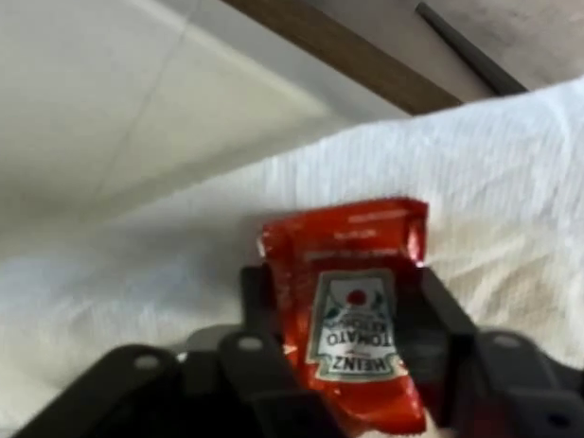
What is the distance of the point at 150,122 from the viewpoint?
0.513 feet

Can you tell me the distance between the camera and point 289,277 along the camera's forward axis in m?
0.168

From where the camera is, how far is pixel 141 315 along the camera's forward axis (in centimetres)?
17.7

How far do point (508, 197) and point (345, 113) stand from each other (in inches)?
1.69

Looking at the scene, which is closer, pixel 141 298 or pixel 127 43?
pixel 127 43

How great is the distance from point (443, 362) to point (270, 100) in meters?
0.066

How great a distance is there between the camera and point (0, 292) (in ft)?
0.567

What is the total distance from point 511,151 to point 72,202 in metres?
0.102

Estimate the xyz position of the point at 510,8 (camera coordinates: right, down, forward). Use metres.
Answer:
(0.286, -0.279, 0.980)

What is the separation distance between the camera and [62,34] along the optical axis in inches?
5.76

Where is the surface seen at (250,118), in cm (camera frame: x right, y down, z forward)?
(-1.0, -2.3, 15.7)

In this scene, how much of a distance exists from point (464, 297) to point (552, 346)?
2.9cm

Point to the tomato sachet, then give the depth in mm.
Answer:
(352, 326), 173 mm

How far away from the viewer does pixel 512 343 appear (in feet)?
0.431

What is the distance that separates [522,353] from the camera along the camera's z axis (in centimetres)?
12.9

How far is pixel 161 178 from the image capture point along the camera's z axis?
162mm

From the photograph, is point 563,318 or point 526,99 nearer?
point 526,99
